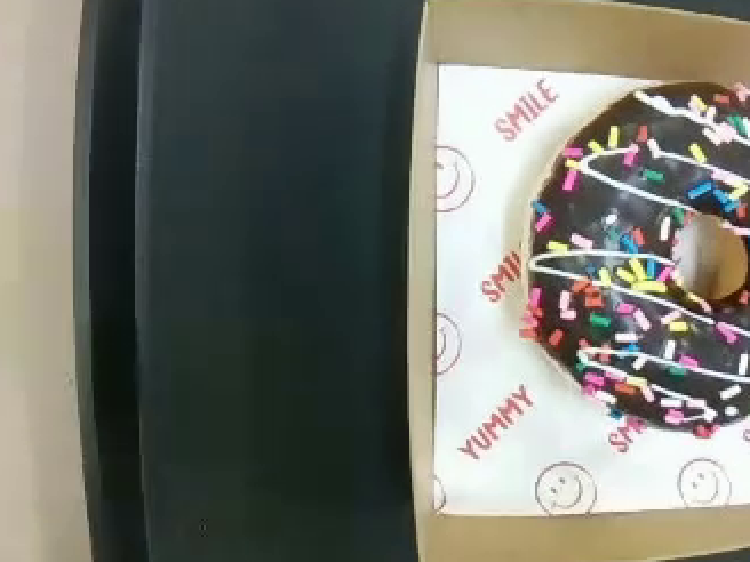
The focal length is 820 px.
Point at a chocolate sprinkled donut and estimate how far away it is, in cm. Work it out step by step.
Location: (680, 362)
Edge pixels: (659, 425), (722, 88)
Size in the image = √((722 − 659)² + (425 − 88)²) = 343 px
Physical size ≈ 8.9 cm
Distance = focal length × physical size / size in the image = 820 × 8.9 / 343 = 21.3 cm
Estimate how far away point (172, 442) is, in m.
0.222
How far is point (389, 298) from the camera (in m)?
0.228
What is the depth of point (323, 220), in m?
0.221
